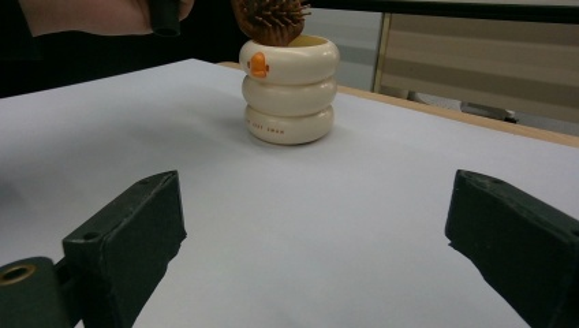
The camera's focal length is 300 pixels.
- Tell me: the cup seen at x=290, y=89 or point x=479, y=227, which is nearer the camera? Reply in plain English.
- Of the cup seen at x=290, y=89 and point x=479, y=227, nearest the camera position is point x=479, y=227.
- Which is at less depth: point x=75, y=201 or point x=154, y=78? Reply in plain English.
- Between point x=75, y=201 and point x=154, y=78, the one closer to the camera is point x=75, y=201.
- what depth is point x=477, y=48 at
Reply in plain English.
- Seen from the camera, point x=477, y=48 lies at a depth of 46.2 inches.
